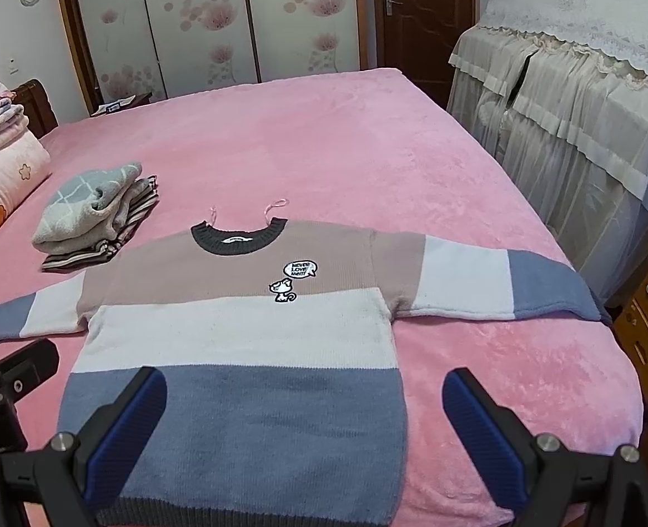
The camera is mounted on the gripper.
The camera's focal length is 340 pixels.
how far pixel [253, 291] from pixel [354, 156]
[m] 0.448 meters.
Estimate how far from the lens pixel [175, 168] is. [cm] 85.5 centimeters.
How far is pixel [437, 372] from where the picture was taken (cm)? 38.5 centimeters.
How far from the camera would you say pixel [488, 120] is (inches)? 56.2 inches.
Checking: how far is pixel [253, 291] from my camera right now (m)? 0.499 meters.
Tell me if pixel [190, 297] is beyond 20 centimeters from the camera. Yes.
